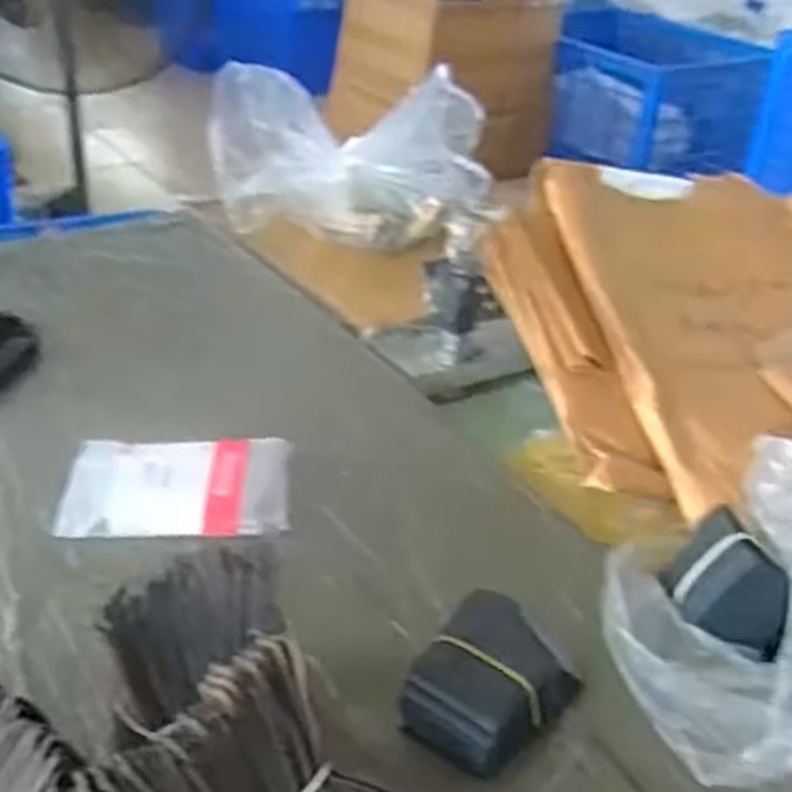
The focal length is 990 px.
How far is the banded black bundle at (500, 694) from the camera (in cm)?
61.7
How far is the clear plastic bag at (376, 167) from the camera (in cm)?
120.5
